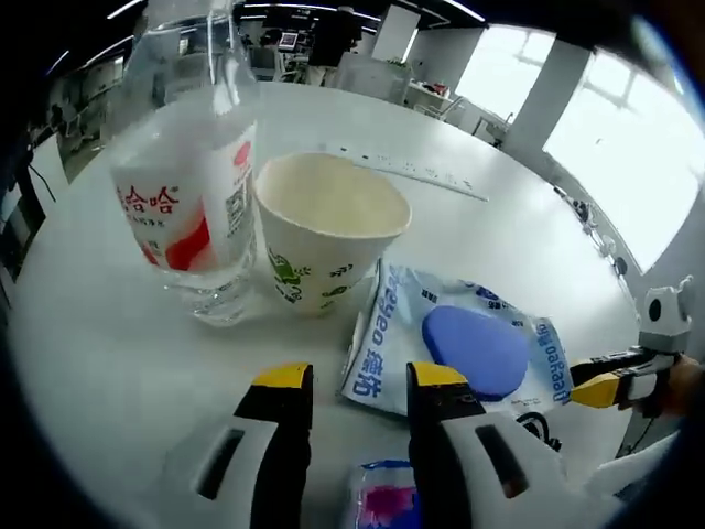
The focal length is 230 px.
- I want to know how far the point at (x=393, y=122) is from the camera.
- 0.508 metres
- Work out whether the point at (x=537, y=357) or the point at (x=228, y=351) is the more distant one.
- the point at (x=537, y=357)
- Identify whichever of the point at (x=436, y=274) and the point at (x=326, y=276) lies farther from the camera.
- the point at (x=436, y=274)
